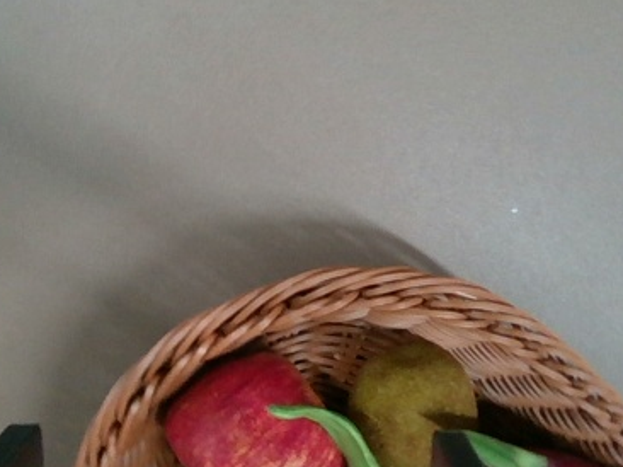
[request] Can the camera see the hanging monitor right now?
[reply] No
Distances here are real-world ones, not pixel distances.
[request] Quick check: how far is the spot at 618,316 from the spot at 281,4? Reply in plain English.
[reply] They're about 9.0 in apart.
[request] Give me the depth of the spot at 281,263. Reply in plain English.
[reply] About 12.5 in from the camera.
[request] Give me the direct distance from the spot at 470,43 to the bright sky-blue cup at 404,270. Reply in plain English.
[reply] I don't see the bright sky-blue cup anywhere in the frame.
[request] Where in the image can you see the basket?
[reply] 130,418
[request] distance camera the apple at 254,443
Reply in plain English.
[reply] 9.7 in from the camera.
